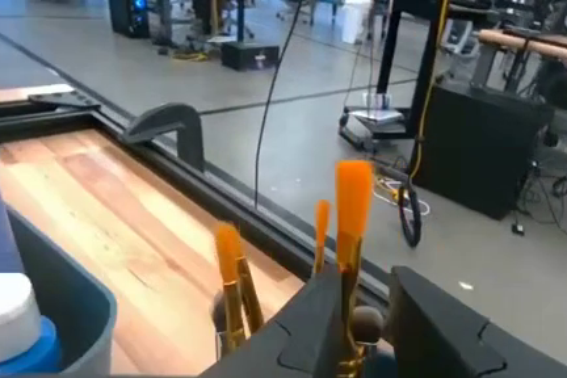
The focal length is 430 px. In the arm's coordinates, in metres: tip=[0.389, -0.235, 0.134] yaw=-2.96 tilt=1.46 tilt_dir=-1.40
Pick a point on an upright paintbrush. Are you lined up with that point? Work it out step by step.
Upright paintbrush: pixel (352, 197)
Going straight down, the gripper lands at: (372, 312)
Offset right in the picture ≈ -0.009 m
Offset up in the picture ≈ 0.008 m
Picture right, in the arm's axes = (cos(yaw), sin(yaw)) = (cos(-2.96), sin(-2.96)) = (-0.984, -0.181)
Picture up, in the arm's axes = (-sin(yaw), cos(yaw)) = (0.181, -0.984)
Move = offset right × picture right + offset up × picture up = -0.009 × (-0.984, -0.181) + 0.008 × (0.181, -0.984) = (0.010, -0.006) m
Target = tip + move = (0.389, -0.235) + (0.010, -0.006) = (0.399, -0.241) m
Length of the move = √(0.010² + (-0.006)²) = 0.012 m
Lined up (within 0.02 m)? 0.012 < 0.02, so yes
